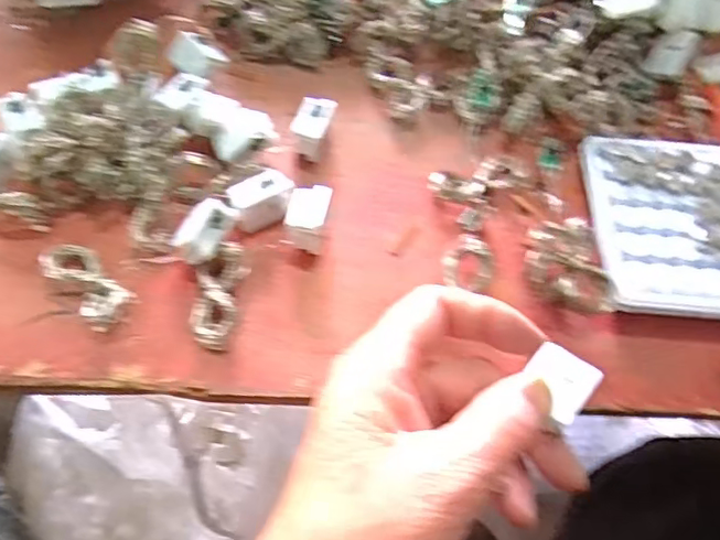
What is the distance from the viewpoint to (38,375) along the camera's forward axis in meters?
0.253

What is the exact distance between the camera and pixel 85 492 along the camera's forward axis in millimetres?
642

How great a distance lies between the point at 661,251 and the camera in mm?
302

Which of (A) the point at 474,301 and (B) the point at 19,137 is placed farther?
(B) the point at 19,137

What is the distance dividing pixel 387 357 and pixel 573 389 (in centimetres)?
6.6

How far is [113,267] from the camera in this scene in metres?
0.276

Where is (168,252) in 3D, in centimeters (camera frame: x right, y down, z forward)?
(-8.6, -0.8, 28.1)

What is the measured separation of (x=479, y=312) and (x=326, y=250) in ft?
0.301

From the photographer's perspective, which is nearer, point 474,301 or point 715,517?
point 474,301

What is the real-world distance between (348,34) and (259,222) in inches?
5.11

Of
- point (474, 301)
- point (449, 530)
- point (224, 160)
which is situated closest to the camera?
point (449, 530)

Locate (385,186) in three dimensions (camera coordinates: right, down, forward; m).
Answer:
(0.012, -0.041, 0.320)

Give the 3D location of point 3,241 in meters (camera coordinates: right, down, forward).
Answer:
(-0.163, -0.013, 0.283)

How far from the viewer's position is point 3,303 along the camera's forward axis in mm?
264

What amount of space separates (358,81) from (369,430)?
8.96 inches

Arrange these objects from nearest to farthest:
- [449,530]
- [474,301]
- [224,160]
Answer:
[449,530] < [474,301] < [224,160]

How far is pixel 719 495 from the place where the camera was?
324 millimetres

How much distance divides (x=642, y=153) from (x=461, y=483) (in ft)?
0.720

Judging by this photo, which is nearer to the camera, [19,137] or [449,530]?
[449,530]

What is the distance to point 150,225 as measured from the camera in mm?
285

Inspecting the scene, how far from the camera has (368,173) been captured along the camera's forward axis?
0.324m

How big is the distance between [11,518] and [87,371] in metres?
0.513

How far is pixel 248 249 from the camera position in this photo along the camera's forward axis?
293 millimetres
